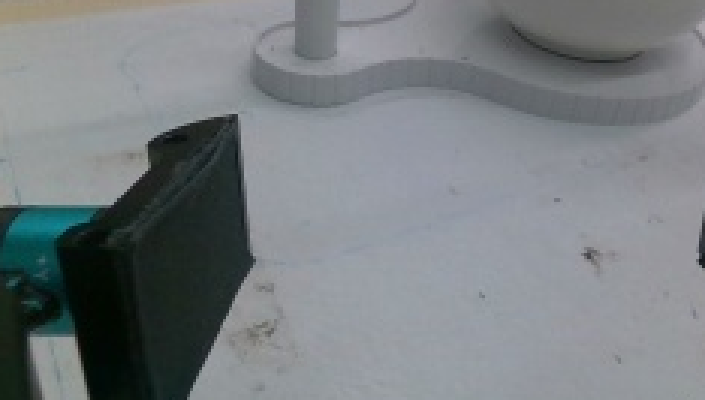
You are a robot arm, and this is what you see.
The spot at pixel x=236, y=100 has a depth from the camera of 29.1 cm.
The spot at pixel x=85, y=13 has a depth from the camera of 34.9 cm.
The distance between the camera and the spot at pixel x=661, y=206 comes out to 25.5 cm.
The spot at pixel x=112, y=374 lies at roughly 7.5 cm from the camera.
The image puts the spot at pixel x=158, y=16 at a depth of 35.1 cm.
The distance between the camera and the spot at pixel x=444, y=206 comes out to 24.7 cm.
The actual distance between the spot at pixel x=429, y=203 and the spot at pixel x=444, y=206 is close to 0.6 cm.
